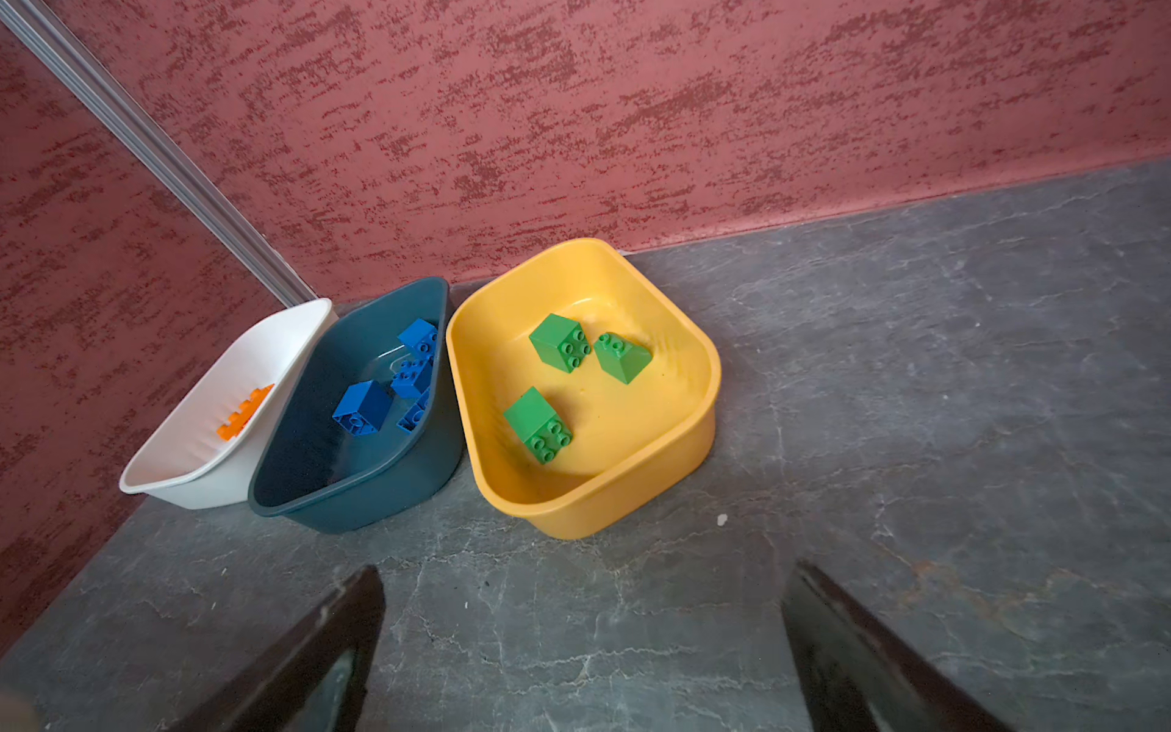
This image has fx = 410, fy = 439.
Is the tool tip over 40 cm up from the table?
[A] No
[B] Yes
A
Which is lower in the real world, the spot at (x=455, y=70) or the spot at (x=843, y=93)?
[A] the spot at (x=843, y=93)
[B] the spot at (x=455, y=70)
A
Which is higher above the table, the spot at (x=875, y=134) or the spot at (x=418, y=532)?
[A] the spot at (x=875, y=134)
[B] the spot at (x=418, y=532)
A
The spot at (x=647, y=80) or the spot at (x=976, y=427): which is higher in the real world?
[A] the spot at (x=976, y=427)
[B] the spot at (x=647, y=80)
B
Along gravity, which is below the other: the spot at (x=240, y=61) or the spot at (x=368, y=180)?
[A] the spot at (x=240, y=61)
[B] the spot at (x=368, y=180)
B
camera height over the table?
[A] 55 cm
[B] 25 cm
B
